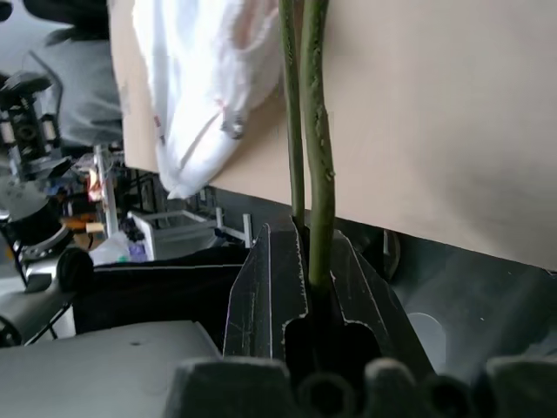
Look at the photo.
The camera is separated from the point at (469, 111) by 0.12 m.
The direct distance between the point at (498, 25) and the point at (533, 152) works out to 0.04 m.
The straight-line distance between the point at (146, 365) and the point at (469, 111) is 0.28 m.
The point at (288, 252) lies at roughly 0.07 m from the camera.
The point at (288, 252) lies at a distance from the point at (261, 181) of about 0.18 m.
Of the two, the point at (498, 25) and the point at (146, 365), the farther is the point at (146, 365).
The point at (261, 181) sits 0.24 m from the camera.
